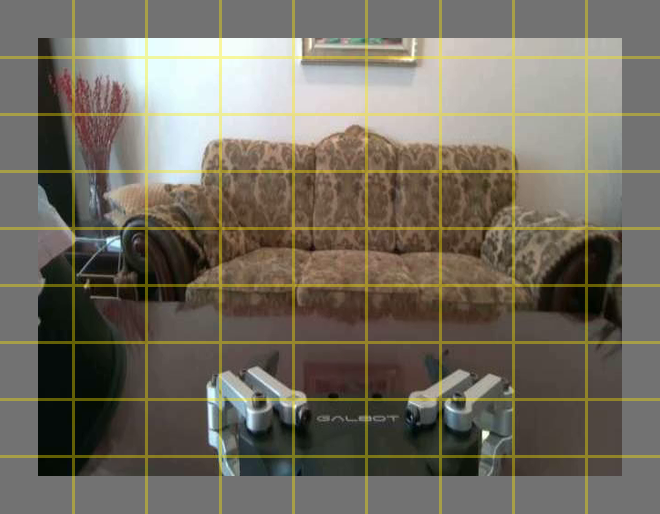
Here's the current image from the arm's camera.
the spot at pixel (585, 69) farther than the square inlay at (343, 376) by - 1.3 m.
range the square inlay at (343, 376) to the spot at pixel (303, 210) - 1.4 m.
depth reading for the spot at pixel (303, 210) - 1.9 m.
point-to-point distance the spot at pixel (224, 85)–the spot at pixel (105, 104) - 0.9 m.
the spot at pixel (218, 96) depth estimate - 2.2 m.
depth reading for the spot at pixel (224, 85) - 2.1 m.
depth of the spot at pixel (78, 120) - 2.0 m.
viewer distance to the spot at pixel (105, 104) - 2.1 m.
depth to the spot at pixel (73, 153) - 2.3 m.
